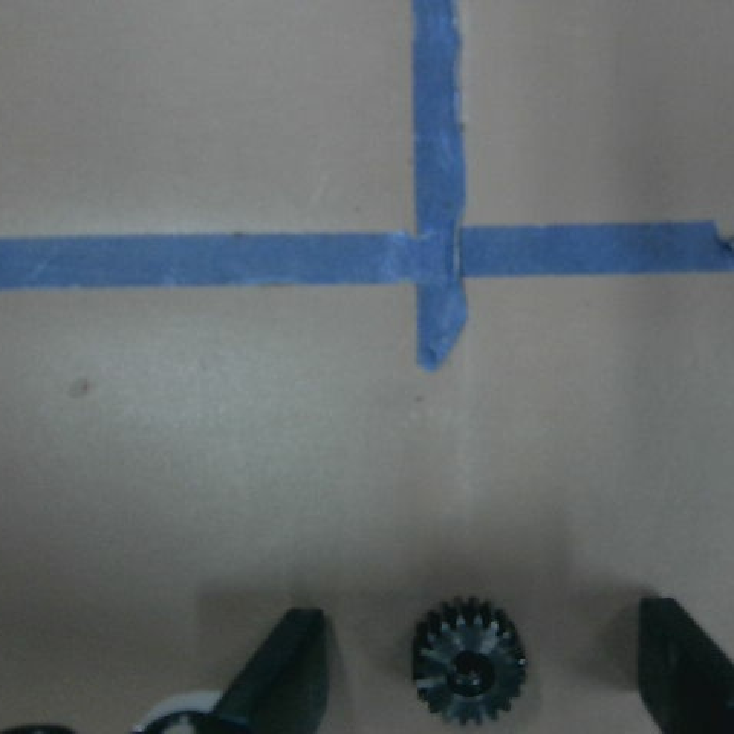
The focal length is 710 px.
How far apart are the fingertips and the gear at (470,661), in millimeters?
21 mm.
